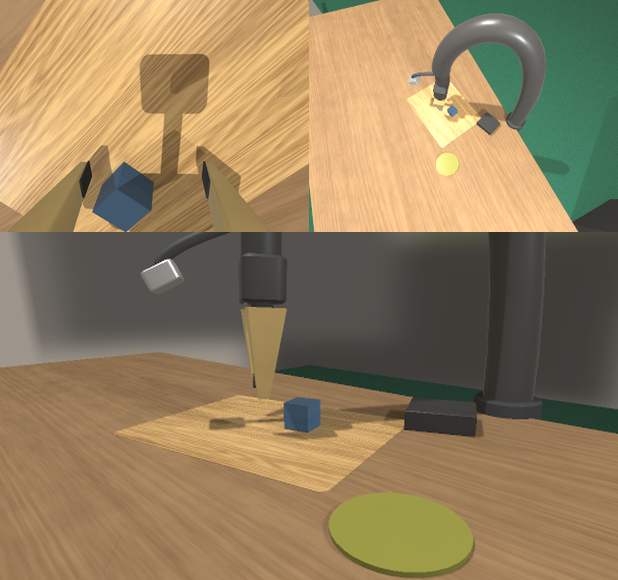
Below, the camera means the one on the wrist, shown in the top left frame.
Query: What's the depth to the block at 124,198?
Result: 7.4 in.
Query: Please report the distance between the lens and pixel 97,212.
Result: 7.7 in.
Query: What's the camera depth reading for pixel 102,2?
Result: 6.3 in.
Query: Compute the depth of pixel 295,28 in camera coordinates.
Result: 6.3 in.
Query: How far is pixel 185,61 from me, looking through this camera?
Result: 6.9 in.
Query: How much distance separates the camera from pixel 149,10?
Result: 6.3 in.
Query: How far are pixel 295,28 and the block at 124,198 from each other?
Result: 6.9 in.
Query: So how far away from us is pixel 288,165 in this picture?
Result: 8.2 in.
